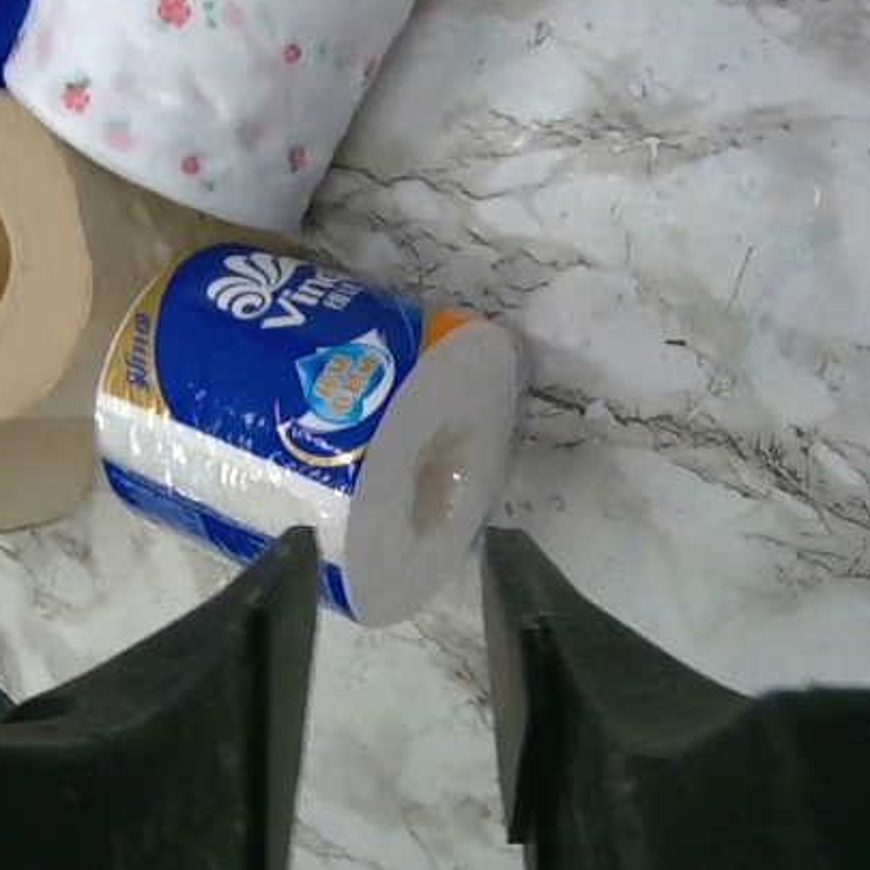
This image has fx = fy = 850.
If the camera had to face the white dotted paper towel roll seen at (200, 50) squarely, which way would it rotate, right or left? Return JSON.
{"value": "left"}
Cropping slivers off the image's lower edge, which object is lost sooner, the blue-and-white paper towel roll seen at (280, 394) or the white dotted paper towel roll seen at (200, 50)? Return JSON.
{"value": "the blue-and-white paper towel roll"}
If you ran np.flipud on the photo, which side would the white dotted paper towel roll seen at (200, 50) appear on, left or right? Return JSON.
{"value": "left"}
